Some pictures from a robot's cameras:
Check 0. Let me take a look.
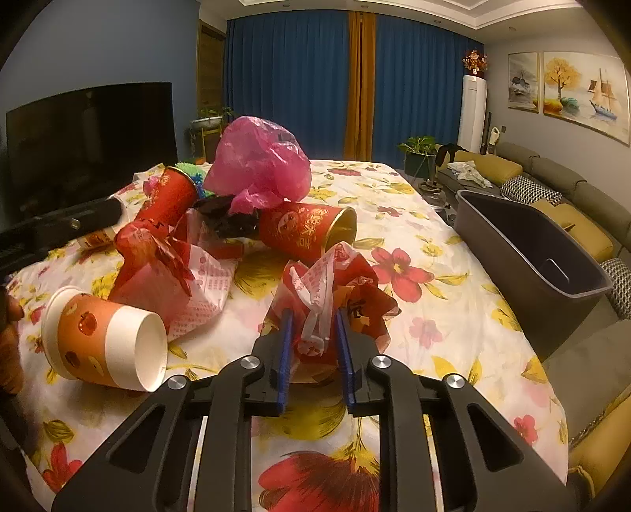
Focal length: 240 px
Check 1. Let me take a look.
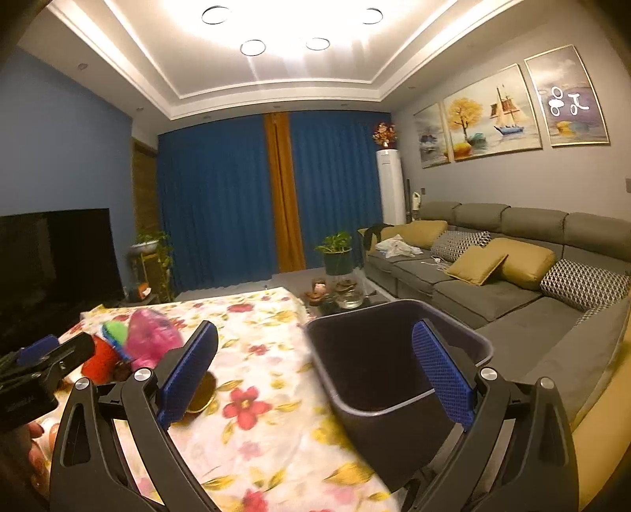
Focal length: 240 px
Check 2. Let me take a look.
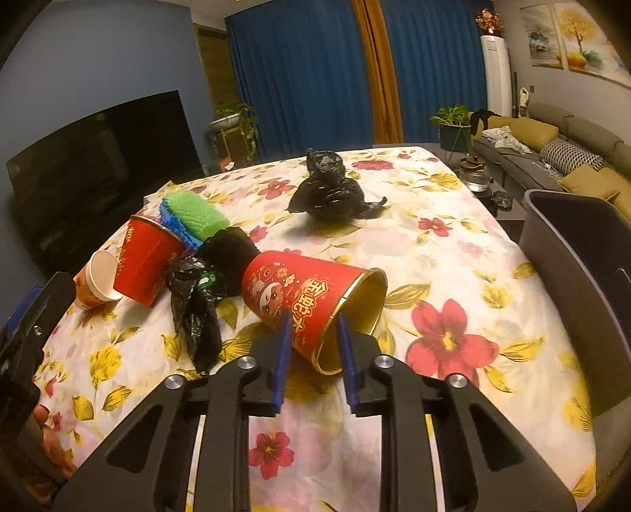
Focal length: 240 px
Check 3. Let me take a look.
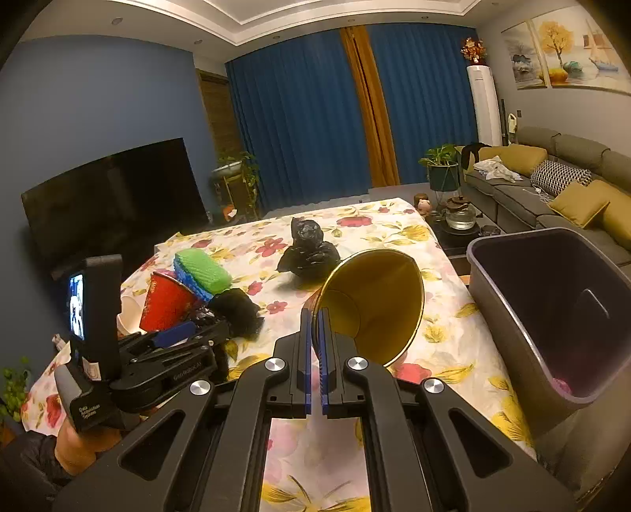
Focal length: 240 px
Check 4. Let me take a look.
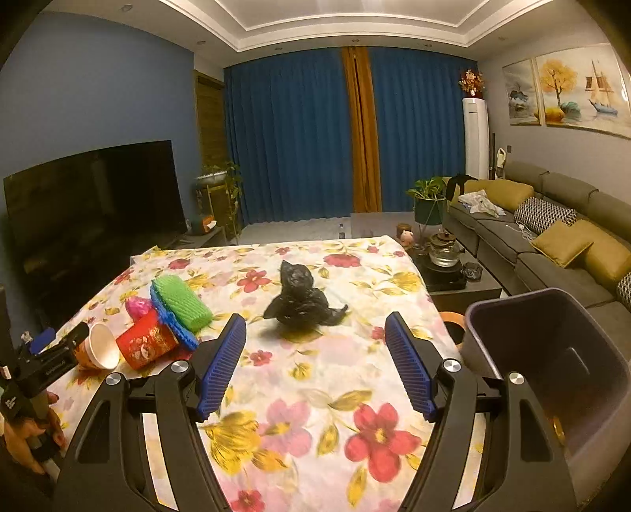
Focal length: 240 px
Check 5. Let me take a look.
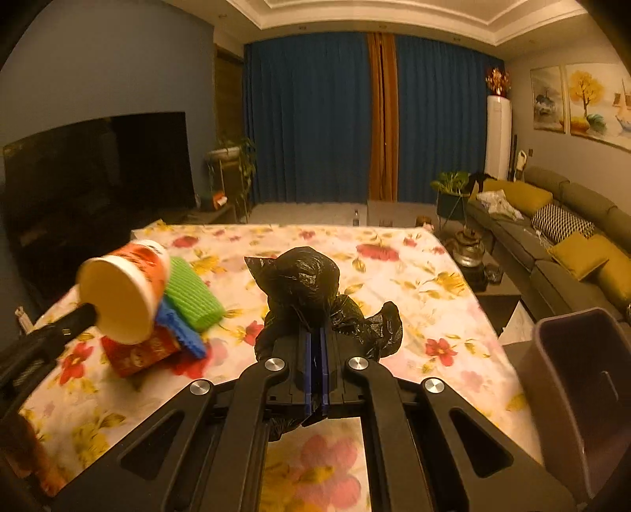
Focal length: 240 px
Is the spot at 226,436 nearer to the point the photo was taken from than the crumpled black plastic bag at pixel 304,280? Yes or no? Yes
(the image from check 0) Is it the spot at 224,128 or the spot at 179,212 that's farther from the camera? The spot at 224,128
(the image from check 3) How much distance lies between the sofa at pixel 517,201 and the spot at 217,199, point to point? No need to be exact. 261 centimetres
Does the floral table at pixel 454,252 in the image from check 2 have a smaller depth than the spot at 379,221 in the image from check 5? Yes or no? Yes
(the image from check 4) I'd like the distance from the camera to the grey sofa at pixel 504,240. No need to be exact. 134 centimetres
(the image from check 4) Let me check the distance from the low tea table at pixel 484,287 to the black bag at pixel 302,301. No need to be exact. 95 centimetres
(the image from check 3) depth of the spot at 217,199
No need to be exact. 226 centimetres
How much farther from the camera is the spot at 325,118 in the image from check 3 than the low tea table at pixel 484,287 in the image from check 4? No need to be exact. 188 centimetres
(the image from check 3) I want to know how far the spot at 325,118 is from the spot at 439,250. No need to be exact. 300 centimetres
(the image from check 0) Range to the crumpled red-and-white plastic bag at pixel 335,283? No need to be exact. 12 centimetres
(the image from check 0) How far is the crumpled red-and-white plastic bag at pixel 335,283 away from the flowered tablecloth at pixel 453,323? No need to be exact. 12 centimetres
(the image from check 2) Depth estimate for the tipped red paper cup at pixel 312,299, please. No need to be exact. 12 centimetres
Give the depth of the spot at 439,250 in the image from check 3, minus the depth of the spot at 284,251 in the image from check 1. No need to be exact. -302 centimetres
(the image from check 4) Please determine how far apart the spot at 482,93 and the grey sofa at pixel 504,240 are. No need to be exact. 247 centimetres
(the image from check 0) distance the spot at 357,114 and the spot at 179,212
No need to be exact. 310 centimetres
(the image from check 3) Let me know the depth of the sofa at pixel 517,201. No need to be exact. 124 centimetres
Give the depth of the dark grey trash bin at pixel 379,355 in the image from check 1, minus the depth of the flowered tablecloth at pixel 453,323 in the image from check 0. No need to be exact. 26 centimetres
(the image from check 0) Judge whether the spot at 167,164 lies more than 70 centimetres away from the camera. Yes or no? Yes
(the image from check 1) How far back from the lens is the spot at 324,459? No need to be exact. 19 centimetres
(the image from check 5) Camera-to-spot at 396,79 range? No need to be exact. 227 centimetres
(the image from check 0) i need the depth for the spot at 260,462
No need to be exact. 9 centimetres
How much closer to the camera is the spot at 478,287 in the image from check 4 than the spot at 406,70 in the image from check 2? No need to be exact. 124 centimetres
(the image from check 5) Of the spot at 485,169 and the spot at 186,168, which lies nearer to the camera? The spot at 186,168
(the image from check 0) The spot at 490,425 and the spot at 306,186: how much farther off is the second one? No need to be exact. 19 centimetres
